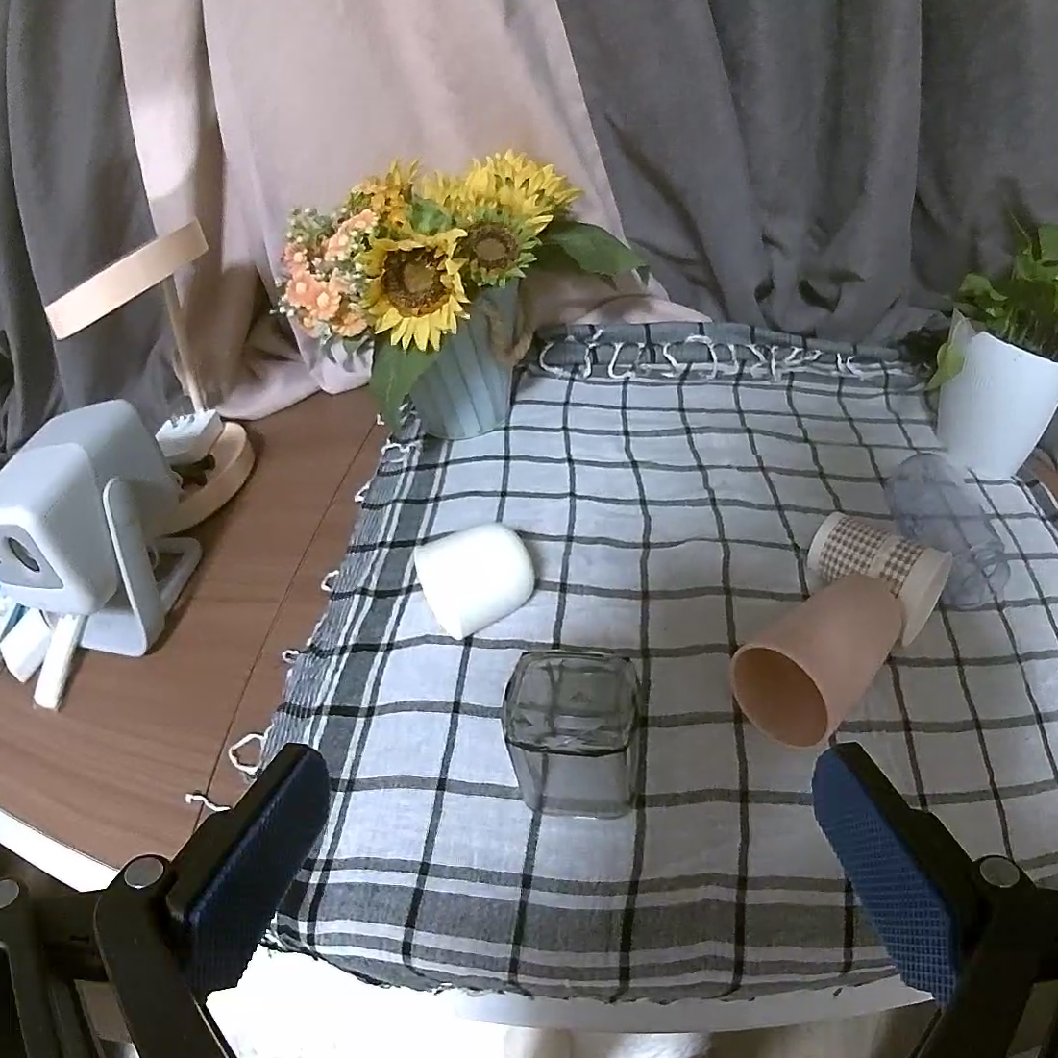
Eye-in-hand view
Question: Before I do anything, I need to know how wide the white cup at pixel 479,572 is.
Answer: 76 mm

Question: Between the white plant pot at pixel 996,411 and the pink cup at pixel 809,667, which is nearer the lens?
Answer: the pink cup

Question: which one is more distant the cloth at pixel 671,477 or the white cup at pixel 479,572
Answer: the cloth

Question: Depth of the sunflower pot at pixel 462,398 from the viewer?
Answer: 546 mm

